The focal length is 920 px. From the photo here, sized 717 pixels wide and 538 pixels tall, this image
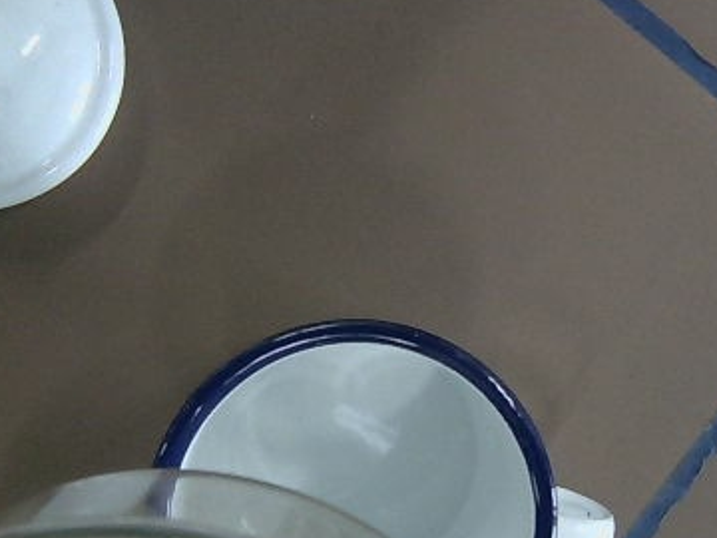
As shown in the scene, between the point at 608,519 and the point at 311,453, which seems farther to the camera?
the point at 311,453

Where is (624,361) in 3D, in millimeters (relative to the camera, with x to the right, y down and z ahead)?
(103, 36, 350)

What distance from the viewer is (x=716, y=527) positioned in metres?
0.35

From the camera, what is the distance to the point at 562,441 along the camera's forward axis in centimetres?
35.1

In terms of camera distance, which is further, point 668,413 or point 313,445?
point 668,413

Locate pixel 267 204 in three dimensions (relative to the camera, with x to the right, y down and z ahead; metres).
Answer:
(-0.033, -0.024, 0.348)

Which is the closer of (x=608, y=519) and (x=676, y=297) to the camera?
(x=608, y=519)

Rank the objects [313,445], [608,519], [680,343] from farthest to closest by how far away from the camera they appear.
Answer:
[680,343], [313,445], [608,519]

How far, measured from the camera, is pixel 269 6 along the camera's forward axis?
1.139 ft

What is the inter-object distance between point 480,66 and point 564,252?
0.251 ft

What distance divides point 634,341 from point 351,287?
111mm

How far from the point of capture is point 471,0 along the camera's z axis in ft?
1.14

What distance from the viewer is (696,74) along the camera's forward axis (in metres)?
0.35

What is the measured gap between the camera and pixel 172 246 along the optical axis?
0.35 metres

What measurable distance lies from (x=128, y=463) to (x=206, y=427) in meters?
0.10

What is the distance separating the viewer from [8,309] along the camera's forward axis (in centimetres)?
34.9

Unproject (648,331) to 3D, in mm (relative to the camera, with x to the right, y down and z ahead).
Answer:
(112, 24, 350)

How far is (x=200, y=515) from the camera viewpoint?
0.761ft

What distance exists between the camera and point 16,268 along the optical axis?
13.75 inches

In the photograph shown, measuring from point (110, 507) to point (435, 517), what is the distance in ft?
0.43

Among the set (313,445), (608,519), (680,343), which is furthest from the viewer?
(680,343)

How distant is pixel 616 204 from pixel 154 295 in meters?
0.18

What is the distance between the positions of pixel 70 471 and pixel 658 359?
0.739ft
